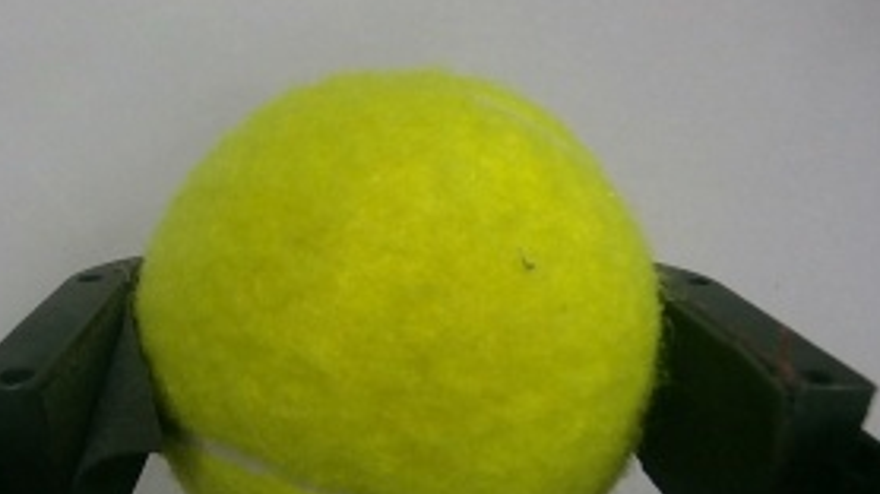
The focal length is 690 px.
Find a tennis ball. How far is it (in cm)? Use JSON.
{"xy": [400, 286], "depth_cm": 7.0}
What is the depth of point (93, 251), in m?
0.14
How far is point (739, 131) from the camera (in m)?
0.17
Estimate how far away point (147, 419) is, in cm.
8.0
